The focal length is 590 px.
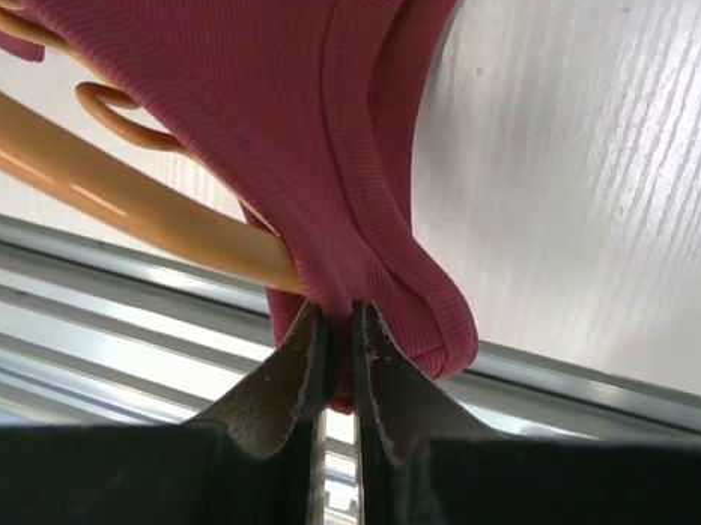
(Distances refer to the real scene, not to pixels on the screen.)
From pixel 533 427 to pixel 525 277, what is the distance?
0.066 m

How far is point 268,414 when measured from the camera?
80 mm

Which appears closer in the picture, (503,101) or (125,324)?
(503,101)

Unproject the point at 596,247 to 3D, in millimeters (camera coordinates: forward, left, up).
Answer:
(214, -90, 6)

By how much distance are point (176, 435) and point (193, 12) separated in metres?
0.117

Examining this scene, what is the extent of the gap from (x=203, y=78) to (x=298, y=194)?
0.114ft

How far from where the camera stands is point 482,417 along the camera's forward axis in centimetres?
24.9

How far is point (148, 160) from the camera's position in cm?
25.5

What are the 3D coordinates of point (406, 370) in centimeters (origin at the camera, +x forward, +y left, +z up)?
(9.8, -0.9, -1.8)

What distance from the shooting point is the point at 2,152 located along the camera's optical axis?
0.287ft

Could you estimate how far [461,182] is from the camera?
21.9cm

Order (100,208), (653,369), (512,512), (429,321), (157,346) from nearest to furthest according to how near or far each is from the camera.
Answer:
(512,512), (100,208), (429,321), (653,369), (157,346)

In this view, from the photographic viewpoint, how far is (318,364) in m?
0.104

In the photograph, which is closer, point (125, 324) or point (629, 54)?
point (629, 54)

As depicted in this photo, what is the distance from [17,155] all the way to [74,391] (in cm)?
26.1

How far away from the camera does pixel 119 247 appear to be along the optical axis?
27.8cm

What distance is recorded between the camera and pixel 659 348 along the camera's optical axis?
0.222m

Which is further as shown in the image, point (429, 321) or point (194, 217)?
point (429, 321)

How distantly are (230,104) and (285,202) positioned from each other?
1.17 inches

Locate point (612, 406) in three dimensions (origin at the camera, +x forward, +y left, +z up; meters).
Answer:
(0.238, -0.106, -0.058)

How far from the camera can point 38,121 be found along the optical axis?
90 millimetres

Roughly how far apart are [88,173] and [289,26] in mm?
80

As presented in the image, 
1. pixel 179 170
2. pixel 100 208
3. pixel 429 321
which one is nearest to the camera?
pixel 100 208
